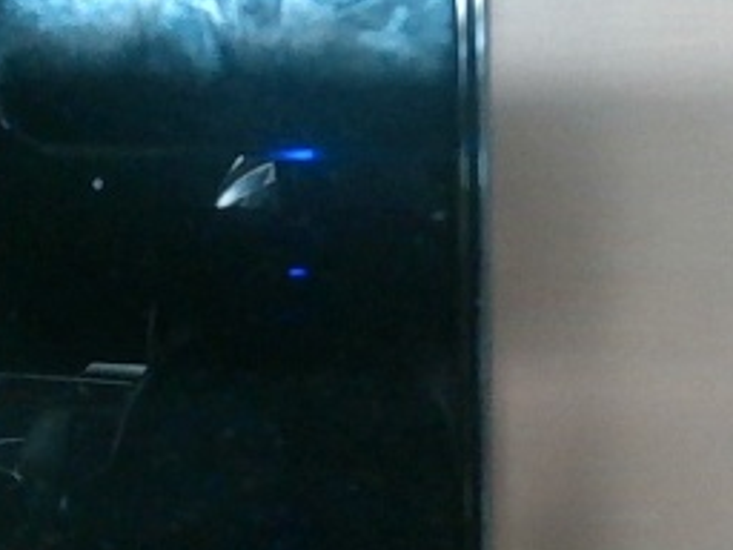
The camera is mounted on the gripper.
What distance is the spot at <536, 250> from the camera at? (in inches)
The depth of the spot at <536, 250> is 5.0 inches.

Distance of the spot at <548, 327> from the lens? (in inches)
From the viewpoint of this photo, the spot at <548, 327> is 5.1 inches away.

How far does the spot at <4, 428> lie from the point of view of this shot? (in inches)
The depth at the spot at <4, 428> is 4.5 inches.

